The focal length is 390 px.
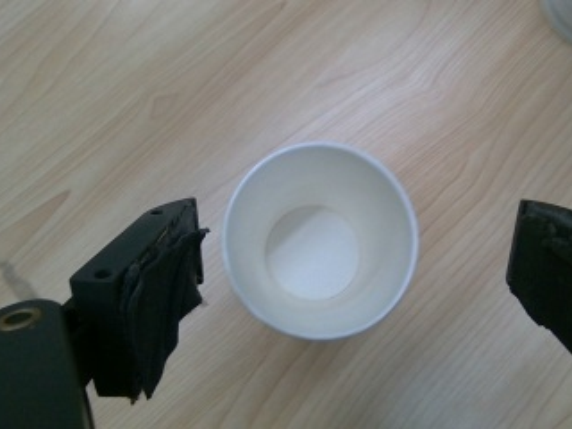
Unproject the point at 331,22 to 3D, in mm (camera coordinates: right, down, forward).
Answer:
(30, -123, 247)

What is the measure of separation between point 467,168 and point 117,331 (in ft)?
0.70

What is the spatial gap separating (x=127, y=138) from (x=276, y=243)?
0.358 feet

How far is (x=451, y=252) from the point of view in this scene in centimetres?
21.7

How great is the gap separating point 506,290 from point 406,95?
0.427 feet

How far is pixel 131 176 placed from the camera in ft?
0.77

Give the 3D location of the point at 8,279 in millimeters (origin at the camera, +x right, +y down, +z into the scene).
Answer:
(-153, 36, 226)

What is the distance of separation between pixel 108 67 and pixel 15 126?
6.4 centimetres

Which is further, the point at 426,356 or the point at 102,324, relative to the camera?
the point at 426,356

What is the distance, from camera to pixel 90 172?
23.5cm

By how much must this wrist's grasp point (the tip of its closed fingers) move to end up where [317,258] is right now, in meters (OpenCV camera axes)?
(0.000, 0.017, 0.108)

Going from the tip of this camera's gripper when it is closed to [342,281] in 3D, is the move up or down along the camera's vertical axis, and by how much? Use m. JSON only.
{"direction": "down", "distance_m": 0.030}

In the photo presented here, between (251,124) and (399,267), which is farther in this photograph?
(251,124)

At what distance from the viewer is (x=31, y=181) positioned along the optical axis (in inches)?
9.28

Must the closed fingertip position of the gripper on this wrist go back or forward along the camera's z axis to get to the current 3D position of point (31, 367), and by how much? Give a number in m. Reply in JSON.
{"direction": "back", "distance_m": 0.056}

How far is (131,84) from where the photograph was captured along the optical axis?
0.802 feet

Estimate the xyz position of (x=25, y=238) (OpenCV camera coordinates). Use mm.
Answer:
(-146, 14, 230)

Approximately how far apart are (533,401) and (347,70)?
0.22 metres

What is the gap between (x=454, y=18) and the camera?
24.3 cm

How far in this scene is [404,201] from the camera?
142 mm

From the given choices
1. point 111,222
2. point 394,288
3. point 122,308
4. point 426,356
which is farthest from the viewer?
point 111,222

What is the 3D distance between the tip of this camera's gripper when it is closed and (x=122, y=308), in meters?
0.07

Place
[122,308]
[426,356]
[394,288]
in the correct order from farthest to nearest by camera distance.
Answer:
[426,356] > [394,288] > [122,308]

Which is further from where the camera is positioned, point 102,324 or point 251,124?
point 251,124

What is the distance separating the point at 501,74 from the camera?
23.5cm

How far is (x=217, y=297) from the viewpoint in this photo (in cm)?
21.9

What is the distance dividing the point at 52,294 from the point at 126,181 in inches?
2.88
